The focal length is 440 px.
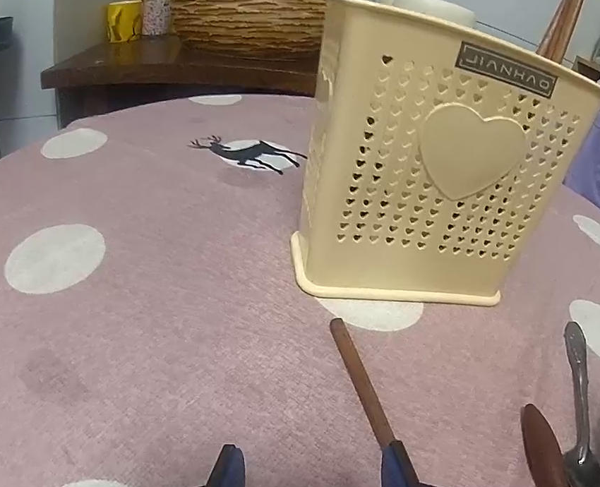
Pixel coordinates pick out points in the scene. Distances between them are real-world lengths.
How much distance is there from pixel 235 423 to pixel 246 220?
0.16 m

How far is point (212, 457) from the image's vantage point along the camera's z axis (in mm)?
149

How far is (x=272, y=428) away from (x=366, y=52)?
157 mm

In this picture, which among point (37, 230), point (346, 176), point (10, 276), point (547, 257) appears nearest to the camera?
point (346, 176)

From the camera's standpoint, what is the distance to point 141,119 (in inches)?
17.34

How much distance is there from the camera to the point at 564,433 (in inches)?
7.01

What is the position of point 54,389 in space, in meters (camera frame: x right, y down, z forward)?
(-0.110, 0.059, 0.162)

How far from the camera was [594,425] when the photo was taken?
184 mm

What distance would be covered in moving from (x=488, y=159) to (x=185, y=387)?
0.571ft

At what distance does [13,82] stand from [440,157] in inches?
36.28

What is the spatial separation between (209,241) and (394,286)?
4.55 inches

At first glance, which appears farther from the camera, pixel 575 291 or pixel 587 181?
pixel 587 181

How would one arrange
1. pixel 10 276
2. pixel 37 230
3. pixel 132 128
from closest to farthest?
pixel 10 276
pixel 37 230
pixel 132 128

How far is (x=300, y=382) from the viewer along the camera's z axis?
187 mm

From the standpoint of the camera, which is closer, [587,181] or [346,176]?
[346,176]

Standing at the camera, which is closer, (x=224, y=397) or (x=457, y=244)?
(x=224, y=397)

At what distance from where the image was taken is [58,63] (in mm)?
732

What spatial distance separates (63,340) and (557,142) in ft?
0.86

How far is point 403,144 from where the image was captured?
7.40 inches

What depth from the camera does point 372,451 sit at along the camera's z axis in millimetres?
161

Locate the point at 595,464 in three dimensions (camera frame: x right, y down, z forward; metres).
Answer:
(0.152, 0.103, 0.160)

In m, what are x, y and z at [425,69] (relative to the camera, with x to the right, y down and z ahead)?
(0.050, -0.075, 0.167)

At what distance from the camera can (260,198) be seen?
0.32 metres
